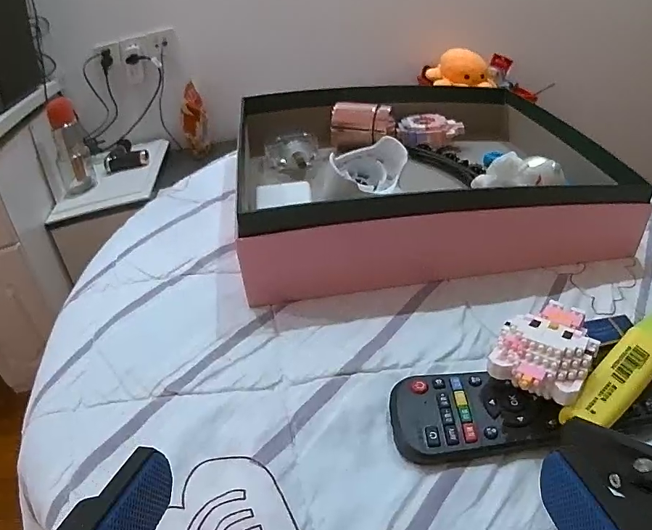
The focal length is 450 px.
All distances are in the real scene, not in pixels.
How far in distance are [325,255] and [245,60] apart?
46.58 inches

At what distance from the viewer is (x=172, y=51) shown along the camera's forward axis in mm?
1158

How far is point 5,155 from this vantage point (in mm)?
793

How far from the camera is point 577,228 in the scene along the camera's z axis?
25.8 cm

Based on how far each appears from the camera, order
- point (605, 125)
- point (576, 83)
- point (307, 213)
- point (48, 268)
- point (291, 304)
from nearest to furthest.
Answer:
point (307, 213) < point (291, 304) < point (48, 268) < point (576, 83) < point (605, 125)

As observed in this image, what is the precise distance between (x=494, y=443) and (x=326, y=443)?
71 mm

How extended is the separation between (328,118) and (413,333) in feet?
0.888

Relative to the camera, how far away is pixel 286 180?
37.4cm

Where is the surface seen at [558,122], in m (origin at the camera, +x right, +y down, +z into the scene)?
(0.208, -0.137, 0.357)

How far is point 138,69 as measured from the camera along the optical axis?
3.770ft

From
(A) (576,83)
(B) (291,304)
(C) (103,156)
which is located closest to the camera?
(B) (291,304)

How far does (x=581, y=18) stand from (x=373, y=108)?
57.49 inches

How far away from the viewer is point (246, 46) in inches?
47.22

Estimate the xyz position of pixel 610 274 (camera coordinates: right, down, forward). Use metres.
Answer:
(0.195, 0.001, 0.264)

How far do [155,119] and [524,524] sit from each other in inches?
54.91

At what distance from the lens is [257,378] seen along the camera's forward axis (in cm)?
20.8

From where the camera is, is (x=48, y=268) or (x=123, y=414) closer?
(x=123, y=414)

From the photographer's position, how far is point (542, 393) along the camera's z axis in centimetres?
16.5

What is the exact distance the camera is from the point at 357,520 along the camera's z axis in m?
0.148

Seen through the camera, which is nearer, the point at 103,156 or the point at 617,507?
the point at 617,507

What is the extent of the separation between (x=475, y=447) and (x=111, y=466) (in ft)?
0.519

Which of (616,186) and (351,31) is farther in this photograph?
(351,31)

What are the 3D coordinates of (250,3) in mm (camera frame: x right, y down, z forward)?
(-223, -761, 1122)
